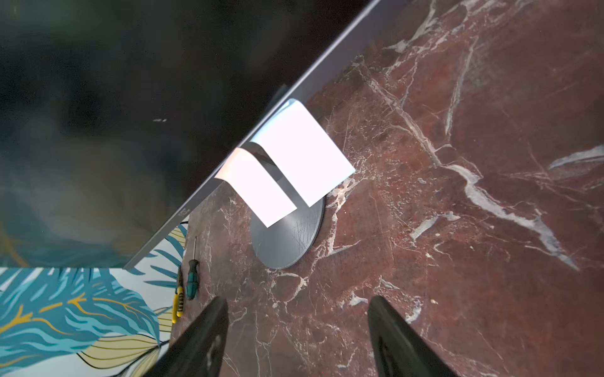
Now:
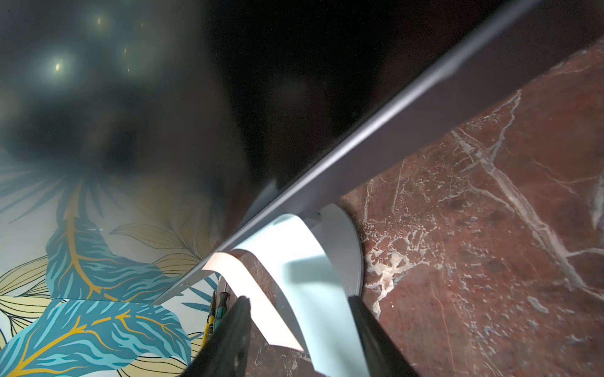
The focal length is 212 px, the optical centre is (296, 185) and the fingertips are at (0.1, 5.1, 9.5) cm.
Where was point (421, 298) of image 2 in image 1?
[363, 201]
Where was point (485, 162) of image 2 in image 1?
[398, 108]
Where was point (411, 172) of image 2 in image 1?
[355, 122]
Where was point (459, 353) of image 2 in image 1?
[384, 222]
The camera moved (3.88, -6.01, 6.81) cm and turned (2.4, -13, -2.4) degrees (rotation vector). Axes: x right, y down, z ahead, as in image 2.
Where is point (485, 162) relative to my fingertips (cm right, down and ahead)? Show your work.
In image 1: (398, 108)
Lens distortion: small, but non-square pixels can throw off triangulation
Estimated depth ≈ 18.5 cm
Right of the camera ≈ 16.6 cm
Down from the camera ≈ -1.8 cm
Offset = (right, down, depth) - fingertips = (16.6, -1.8, 18.5) - (0.1, 5.1, 9.5) = (16.5, -6.9, 9.0) cm
Between the fingers? no
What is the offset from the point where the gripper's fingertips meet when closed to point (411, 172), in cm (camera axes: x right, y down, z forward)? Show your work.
In image 1: (355, 122)
Lens distortion: small, but non-square pixels can throw off triangulation
Estimated depth ≈ 24.4 cm
Right of the camera = (x - centre x) · depth / focal length = (411 - 296) · 24.4 / 212 = 13.2 cm
Down from the camera = (y - centre y) · depth / focal length = (172 - 185) · 24.4 / 212 = -1.5 cm
Offset = (right, down, depth) - fingertips = (13.2, -1.5, 24.4) - (0.1, 5.1, 9.5) = (13.1, -6.6, 14.9) cm
Between the fingers? no
